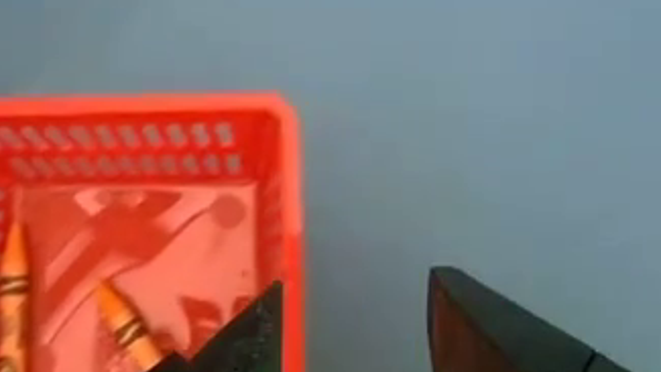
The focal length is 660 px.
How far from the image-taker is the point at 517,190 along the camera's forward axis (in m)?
0.233

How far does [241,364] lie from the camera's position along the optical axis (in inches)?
2.72

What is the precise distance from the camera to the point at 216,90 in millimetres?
233

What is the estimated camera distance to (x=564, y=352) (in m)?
0.076

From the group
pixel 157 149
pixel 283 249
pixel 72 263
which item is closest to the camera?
pixel 283 249

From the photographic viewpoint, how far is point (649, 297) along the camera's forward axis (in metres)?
0.230

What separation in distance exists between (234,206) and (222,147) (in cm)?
3.4

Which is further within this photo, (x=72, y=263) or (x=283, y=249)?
(x=72, y=263)

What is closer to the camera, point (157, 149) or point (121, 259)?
point (157, 149)

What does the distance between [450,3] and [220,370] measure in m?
0.202

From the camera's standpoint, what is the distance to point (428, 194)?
231 millimetres

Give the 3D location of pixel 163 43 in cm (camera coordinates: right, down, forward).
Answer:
(-6.1, -5.2, 23.4)

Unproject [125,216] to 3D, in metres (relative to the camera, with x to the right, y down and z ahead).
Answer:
(-0.071, 0.010, 0.222)

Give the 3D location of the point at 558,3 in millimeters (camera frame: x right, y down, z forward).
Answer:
(81, -66, 244)

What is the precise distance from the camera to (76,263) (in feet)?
0.719

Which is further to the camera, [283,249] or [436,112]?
[436,112]

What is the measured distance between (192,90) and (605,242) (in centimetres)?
15.2

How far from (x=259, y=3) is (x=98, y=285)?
0.115m

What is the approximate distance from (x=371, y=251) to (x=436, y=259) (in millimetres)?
22

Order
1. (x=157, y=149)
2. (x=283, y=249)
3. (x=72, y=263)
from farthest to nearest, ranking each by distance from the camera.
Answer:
(x=72, y=263)
(x=157, y=149)
(x=283, y=249)

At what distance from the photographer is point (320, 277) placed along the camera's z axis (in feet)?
0.740

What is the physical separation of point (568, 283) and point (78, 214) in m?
0.169

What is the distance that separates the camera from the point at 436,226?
230 millimetres
